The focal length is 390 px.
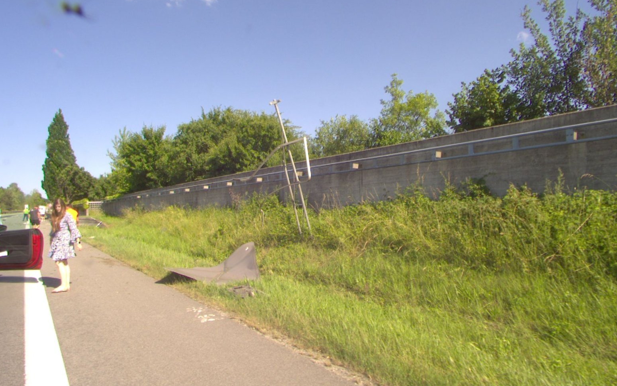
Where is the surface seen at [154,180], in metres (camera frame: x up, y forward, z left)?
(0.96, 30.80, 12.44)

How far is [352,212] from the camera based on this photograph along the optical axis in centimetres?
998

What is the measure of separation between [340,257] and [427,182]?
2.57m

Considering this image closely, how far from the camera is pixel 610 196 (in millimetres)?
6172

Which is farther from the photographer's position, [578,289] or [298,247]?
[298,247]

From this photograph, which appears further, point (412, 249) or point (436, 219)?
point (436, 219)

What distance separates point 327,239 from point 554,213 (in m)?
4.72

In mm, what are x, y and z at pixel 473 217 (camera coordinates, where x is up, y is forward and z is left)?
(-428, 7283, -2971)

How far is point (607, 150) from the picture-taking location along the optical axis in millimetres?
6465

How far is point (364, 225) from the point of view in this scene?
29.8ft

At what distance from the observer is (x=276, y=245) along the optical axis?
431 inches

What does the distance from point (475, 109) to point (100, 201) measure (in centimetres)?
4104

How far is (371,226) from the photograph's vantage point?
8.92 m

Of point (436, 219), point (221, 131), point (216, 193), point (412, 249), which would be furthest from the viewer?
point (221, 131)

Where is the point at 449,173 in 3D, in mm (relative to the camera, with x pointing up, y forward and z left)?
(393, 8613, -3001)

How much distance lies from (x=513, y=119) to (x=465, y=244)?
402cm

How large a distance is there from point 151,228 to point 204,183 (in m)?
4.13

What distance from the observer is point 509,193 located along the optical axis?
7.61m

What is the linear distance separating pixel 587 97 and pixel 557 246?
3.91 metres

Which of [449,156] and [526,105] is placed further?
[526,105]

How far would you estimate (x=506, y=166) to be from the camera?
25.2ft

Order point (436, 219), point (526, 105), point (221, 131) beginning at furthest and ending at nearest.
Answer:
point (221, 131), point (526, 105), point (436, 219)

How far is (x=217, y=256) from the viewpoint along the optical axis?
1171 centimetres
